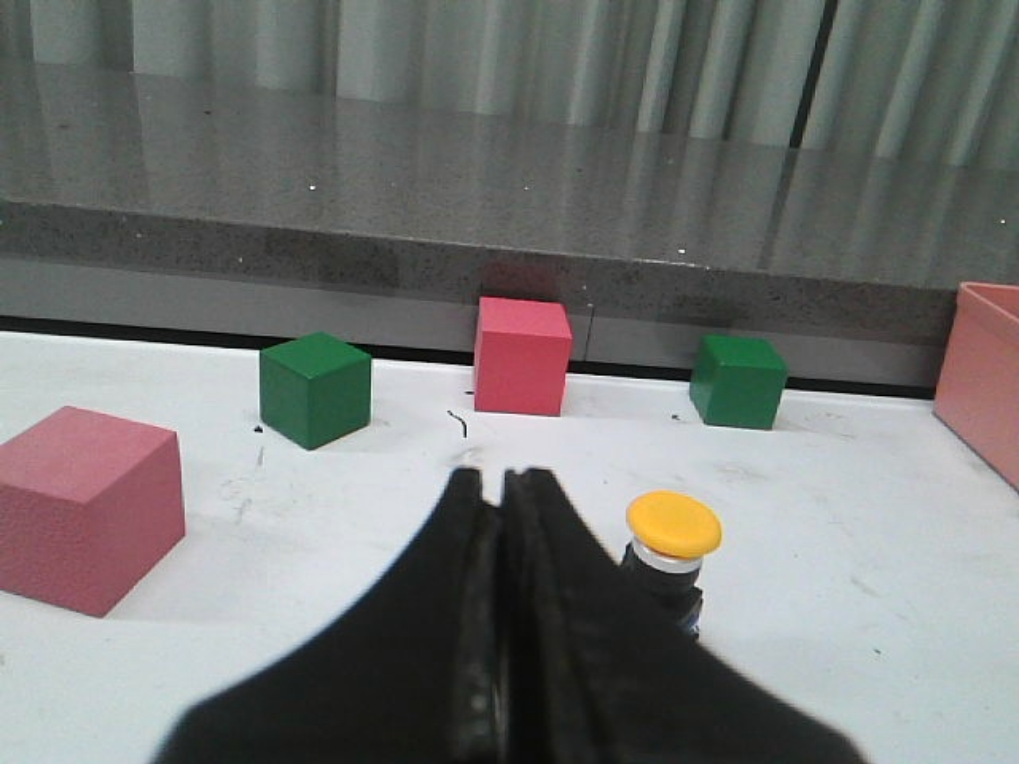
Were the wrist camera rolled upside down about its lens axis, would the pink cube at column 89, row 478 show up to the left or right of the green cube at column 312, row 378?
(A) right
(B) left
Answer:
A
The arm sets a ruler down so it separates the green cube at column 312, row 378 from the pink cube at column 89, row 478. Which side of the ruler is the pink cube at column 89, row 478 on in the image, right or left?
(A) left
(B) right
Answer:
A
